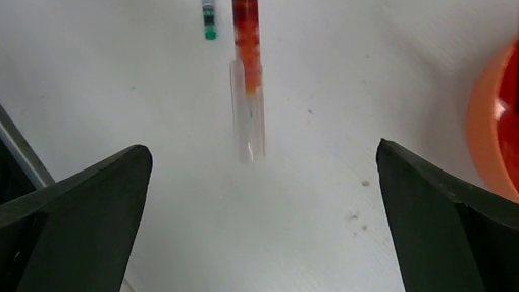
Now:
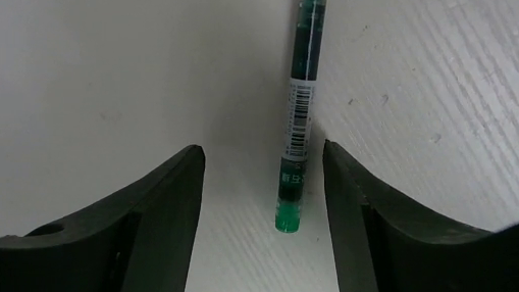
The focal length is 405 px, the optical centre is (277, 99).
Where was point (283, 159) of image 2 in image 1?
[203, 7]
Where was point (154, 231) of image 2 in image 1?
on the gripper
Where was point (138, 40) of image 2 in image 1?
out of view
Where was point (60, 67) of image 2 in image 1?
[114, 5]
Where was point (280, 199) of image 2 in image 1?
[205, 24]
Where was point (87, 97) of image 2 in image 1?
[125, 14]
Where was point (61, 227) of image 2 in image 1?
on the gripper
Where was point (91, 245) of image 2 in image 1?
on the gripper
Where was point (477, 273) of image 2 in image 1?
on the gripper
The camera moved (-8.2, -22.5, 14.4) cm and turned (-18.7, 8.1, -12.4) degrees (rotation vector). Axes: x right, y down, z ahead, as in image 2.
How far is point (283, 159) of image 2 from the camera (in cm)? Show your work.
Same point in image 1: (203, 7)
Lens distortion: small
Corrected for the turn = (203, 7) rotated by (18.7, -8.1, 12.4) degrees = (168, -180)
Disparity in y = -180 − 159 = -339 px
Pixels from centre = -180 − 99 = -279 px
Depth = (focal length × move down − pixels from centre × move ahead) ÷ disparity = (405 × (-22.5) − (-279) × 14.4) ÷ (-339) = (-9112.5 − (-4017.6)) ÷ (-339) = -5094.9 ÷ (-339) = 15.0 cm
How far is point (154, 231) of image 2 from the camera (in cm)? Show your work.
Same point in image 1: it moves with the camera, so can't triangulate
Depth by eye ≈ 8.9 cm
